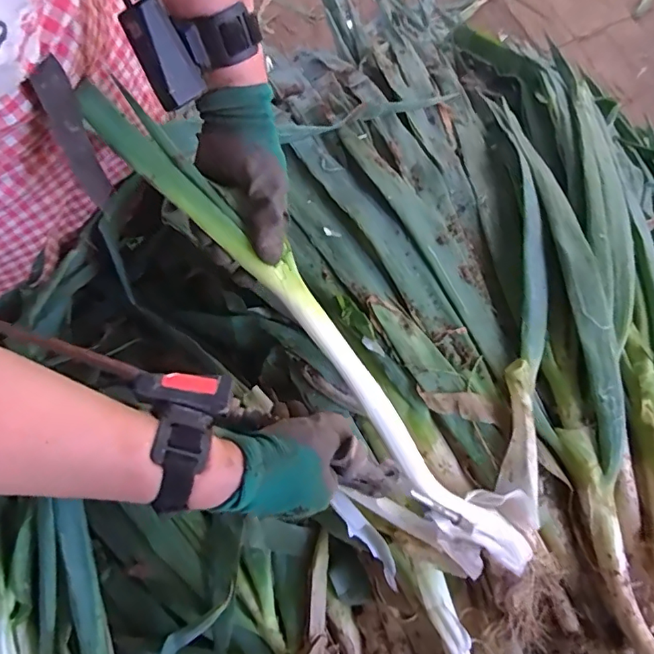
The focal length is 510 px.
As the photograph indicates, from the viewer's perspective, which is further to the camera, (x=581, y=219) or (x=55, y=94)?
(x=581, y=219)

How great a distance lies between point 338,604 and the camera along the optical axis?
61.3cm

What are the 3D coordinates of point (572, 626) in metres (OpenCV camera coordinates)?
(0.256, 0.312, 0.535)

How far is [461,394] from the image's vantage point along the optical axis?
1.773 ft

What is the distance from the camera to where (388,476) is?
17.34 inches

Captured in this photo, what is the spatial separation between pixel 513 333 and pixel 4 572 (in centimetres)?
74.2

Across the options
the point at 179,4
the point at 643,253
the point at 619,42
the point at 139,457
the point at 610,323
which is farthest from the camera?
the point at 619,42

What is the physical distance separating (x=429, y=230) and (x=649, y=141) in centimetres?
64.3

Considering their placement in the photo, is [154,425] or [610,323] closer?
[154,425]

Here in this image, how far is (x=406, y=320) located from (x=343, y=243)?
0.356 ft

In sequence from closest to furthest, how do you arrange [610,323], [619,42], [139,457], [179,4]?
[139,457], [179,4], [610,323], [619,42]

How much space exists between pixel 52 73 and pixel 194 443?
27.8 cm

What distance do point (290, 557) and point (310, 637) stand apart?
0.086m

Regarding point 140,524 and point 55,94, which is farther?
point 140,524

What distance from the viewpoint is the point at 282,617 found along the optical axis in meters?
0.604

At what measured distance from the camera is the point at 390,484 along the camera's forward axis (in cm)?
44.5

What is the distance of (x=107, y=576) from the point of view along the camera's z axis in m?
0.711

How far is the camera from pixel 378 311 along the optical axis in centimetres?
53.8

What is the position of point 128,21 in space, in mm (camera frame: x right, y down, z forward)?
(-139, -214, 359)

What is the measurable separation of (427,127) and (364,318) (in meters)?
0.278

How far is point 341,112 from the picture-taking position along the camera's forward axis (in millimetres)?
625

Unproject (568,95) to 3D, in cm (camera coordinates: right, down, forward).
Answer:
(30.8, -29.5, 64.9)

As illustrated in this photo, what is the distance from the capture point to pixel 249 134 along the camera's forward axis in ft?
1.372
